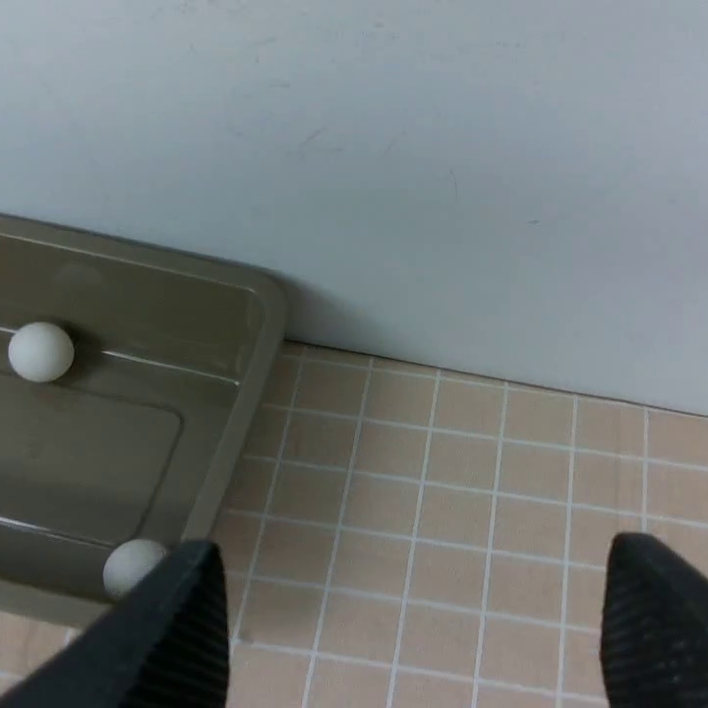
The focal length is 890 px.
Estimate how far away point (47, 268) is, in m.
0.572
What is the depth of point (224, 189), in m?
0.505
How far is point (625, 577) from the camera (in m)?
0.108
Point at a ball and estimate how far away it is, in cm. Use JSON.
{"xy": [42, 352], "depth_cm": 58.6}
